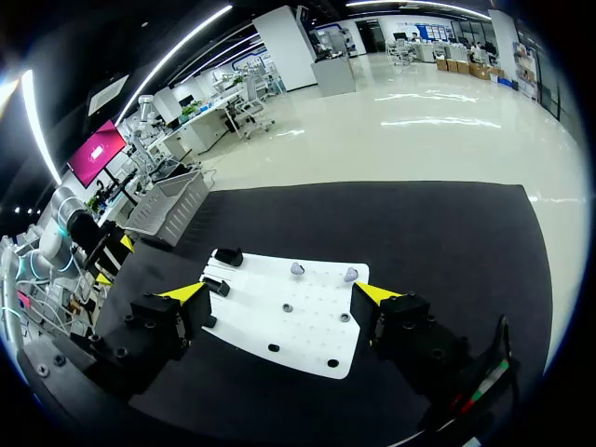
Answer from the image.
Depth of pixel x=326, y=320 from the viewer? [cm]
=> Approx. 22.3 cm
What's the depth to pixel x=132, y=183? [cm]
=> Approx. 170.1 cm
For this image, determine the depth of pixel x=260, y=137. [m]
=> Approx. 2.854 m
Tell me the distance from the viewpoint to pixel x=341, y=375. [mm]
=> Approx. 167 mm
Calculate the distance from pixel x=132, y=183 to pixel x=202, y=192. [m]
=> Approx. 1.895 m
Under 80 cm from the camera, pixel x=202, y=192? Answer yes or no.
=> Yes
